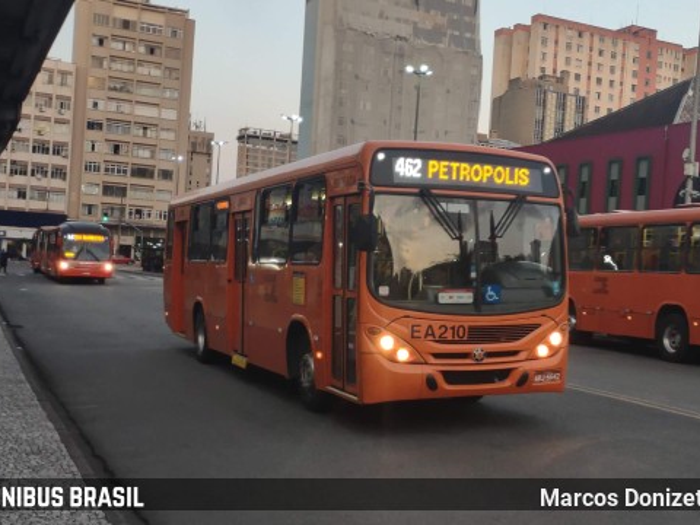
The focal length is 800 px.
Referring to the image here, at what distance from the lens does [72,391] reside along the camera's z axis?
10750 mm

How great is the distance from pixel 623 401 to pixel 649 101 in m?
44.0

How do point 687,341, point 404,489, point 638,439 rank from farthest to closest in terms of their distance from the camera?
point 687,341, point 638,439, point 404,489

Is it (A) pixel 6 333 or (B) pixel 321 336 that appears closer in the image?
(B) pixel 321 336

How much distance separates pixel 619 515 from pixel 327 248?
14.3 feet

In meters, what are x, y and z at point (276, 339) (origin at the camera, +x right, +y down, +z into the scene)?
(-0.94, 0.98, 10.29)

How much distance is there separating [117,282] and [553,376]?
3912cm

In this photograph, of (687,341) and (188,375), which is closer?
(188,375)

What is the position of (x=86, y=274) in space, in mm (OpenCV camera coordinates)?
(-13065, 615, 40352)

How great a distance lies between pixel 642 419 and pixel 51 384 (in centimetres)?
788

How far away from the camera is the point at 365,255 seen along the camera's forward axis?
808cm

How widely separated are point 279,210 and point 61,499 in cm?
539

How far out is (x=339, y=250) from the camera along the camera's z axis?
865 cm

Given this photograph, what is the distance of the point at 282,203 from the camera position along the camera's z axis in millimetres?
10455

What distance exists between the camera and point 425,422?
8.84 metres

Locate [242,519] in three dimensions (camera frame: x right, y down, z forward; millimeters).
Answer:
(-740, 1782, 5567)

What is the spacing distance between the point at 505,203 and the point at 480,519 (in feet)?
13.1

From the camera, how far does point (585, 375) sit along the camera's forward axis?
1293 centimetres

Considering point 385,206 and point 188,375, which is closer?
point 385,206

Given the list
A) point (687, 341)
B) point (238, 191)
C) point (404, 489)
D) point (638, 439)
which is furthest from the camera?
point (687, 341)

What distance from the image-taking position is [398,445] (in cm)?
774

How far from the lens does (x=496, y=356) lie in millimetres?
8193

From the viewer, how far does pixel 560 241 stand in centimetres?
879
